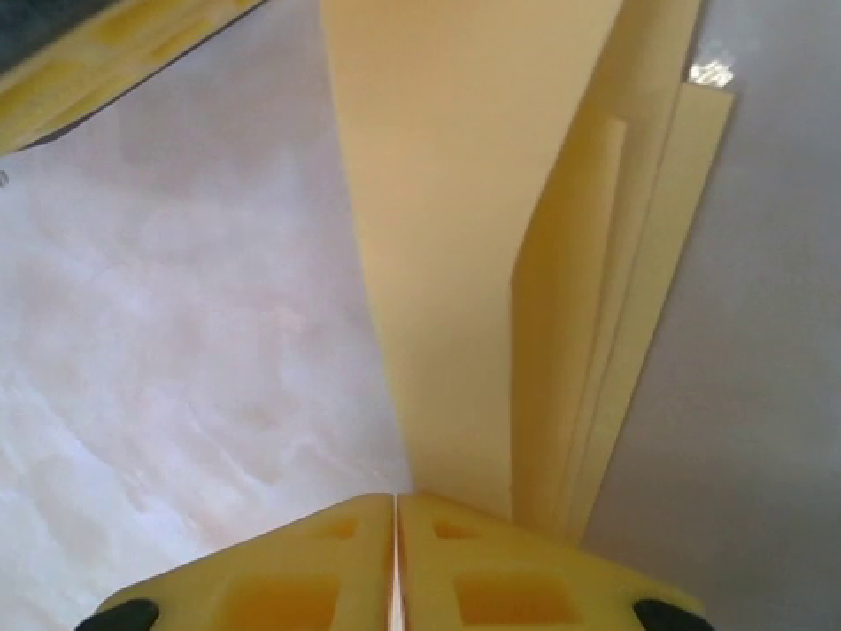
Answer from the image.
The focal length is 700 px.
Operator: Please tell me if, in the camera image, the end effector must shift up or down to be aimed at the yellow paper near (471,6). Answer in a sentence.
Robot: To point straight at the yellow paper near (471,6), the robot's hand shifts in its camera picture up.
Operator: Work out how far left or right the yellow paper near (471,6) is from the claw. Answer in a sentence.
Robot: The arm's lateral step to align the jaws with the yellow paper near (471,6) is 0.8 centimetres to the right.
Operator: How much farther forward along the gripper's pointing direction is the yellow paper near (471,6) than the fingertips? Answer in a sentence.
Robot: For the fingertips to be even with the yellow paper near (471,6), the arm must advance 1.0 centimetres.
